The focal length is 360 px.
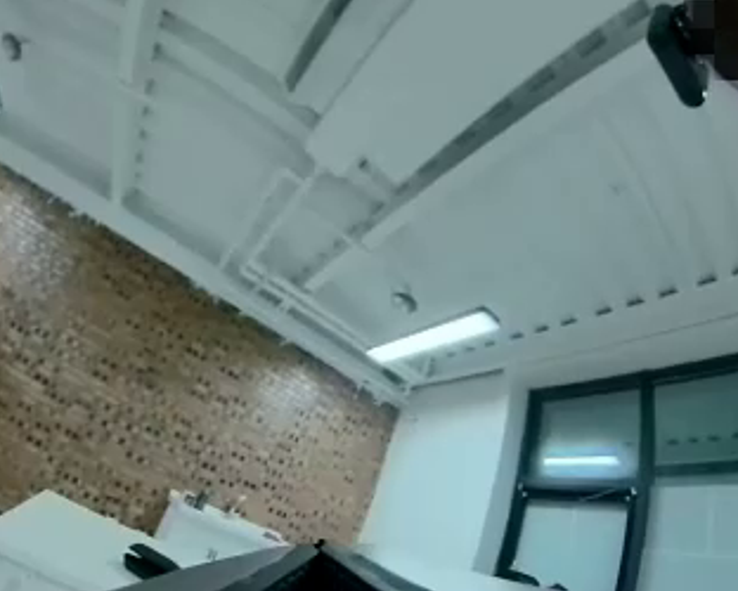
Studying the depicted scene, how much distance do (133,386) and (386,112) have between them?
94.59 inches

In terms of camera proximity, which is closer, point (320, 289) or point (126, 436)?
point (126, 436)

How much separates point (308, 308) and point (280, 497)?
1.625m

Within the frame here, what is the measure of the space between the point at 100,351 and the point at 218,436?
1130 millimetres

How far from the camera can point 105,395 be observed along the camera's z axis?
207.3 centimetres

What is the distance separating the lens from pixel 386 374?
144.92 inches

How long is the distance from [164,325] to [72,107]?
1.879 meters

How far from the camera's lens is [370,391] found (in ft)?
11.524

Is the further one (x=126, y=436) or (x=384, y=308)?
(x=384, y=308)

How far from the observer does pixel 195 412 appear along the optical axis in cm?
243.1

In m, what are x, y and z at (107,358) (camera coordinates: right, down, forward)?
(-1.905, 0.398, 2.177)

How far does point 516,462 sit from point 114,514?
9.942 feet

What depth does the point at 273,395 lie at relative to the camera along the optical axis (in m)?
2.882

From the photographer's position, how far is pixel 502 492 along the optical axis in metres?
2.323

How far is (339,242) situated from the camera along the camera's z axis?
8.683 ft

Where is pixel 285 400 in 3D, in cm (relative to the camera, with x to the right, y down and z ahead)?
(-71.6, 90.2, 293.4)

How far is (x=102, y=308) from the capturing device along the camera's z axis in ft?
7.477

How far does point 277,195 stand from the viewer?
96.45 inches

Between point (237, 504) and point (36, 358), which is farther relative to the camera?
point (237, 504)

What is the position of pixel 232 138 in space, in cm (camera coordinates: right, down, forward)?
(-83.0, -103.4, 216.3)

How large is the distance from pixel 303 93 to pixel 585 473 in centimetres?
283.3
